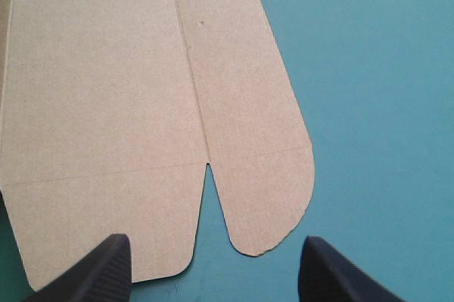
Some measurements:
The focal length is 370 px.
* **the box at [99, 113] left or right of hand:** left
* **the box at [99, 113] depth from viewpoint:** 363 mm
